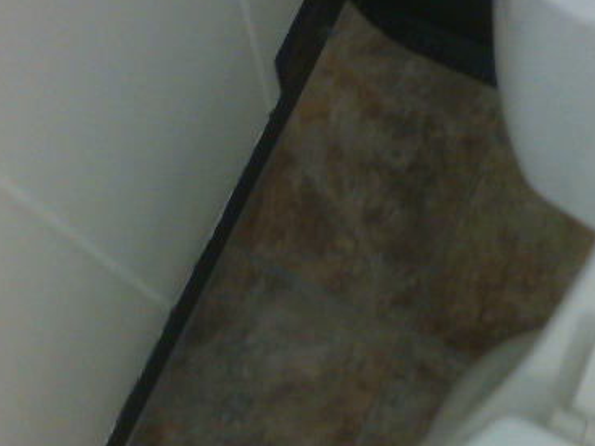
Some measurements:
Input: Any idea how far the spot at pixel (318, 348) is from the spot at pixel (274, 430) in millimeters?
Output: About 78 mm
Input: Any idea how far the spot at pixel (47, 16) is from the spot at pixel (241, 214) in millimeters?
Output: About 439 mm
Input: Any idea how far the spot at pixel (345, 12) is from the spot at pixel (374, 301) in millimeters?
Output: About 280 mm
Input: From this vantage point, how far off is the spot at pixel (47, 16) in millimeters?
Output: About 442 mm
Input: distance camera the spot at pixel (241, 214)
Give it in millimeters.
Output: About 868 mm
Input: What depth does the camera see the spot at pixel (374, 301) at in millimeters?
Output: About 850 mm
